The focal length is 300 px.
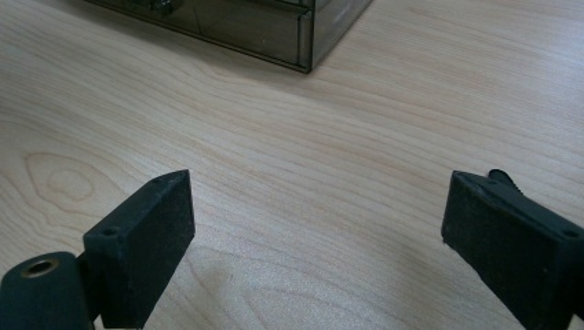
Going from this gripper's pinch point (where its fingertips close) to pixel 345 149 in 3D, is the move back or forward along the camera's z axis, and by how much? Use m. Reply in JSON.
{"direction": "forward", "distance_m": 0.030}

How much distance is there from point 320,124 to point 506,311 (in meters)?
0.104

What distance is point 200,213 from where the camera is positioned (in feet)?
0.403

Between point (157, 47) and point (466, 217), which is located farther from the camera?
point (157, 47)

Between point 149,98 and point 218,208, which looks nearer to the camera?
point 218,208

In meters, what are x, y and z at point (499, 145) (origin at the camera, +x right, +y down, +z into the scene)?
(0.100, -0.009, 0.142)

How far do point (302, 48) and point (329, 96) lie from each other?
30 mm

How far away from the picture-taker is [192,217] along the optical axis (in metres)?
0.092

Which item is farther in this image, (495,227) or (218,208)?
(218,208)

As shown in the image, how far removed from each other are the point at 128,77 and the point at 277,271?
0.476 ft

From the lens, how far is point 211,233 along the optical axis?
4.63 inches

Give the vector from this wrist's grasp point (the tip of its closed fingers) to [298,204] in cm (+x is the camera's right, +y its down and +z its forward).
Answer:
(-0.6, 1.0, 1.3)

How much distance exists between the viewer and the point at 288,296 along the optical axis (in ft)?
0.339

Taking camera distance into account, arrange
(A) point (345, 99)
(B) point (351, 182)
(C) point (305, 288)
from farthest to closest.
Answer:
(A) point (345, 99) → (B) point (351, 182) → (C) point (305, 288)

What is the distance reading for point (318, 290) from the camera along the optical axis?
0.342 ft

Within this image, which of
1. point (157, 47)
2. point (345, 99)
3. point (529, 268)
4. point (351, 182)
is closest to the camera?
point (529, 268)

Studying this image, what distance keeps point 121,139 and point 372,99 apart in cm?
13.1

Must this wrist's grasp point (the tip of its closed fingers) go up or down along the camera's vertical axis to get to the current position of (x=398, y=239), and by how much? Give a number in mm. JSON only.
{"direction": "down", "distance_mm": 22}

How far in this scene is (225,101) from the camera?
0.163m

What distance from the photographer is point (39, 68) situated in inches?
7.21

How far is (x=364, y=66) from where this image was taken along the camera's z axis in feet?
0.590

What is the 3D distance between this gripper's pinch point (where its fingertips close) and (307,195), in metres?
0.016

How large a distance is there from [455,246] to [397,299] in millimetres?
29

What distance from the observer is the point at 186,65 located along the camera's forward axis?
0.600ft

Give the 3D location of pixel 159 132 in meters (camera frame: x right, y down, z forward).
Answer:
(-0.066, -0.016, 0.150)

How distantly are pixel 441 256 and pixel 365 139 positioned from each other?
0.201ft

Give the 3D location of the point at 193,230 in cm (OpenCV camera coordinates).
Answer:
(-3.3, 2.2, 10.2)
